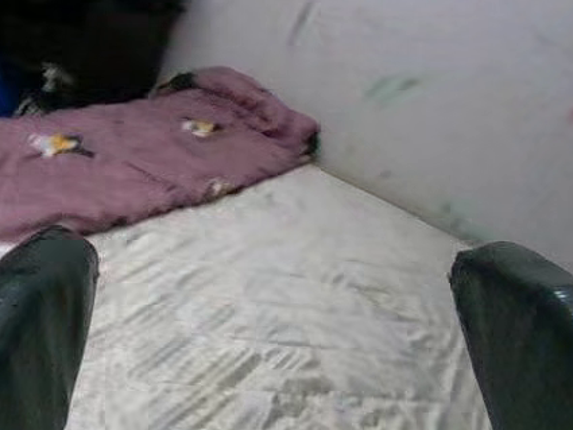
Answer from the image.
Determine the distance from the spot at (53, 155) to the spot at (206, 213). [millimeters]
Roughly 321 millimeters in a straight line.
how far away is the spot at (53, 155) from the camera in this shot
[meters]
I'd estimate 1.035 meters.
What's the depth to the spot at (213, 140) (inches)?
Maybe 55.6 inches.
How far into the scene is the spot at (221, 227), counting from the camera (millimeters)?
Around 1078 millimeters.
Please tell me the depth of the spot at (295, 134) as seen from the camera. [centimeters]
Close to 154.1 centimeters.
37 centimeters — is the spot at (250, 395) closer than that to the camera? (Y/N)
N
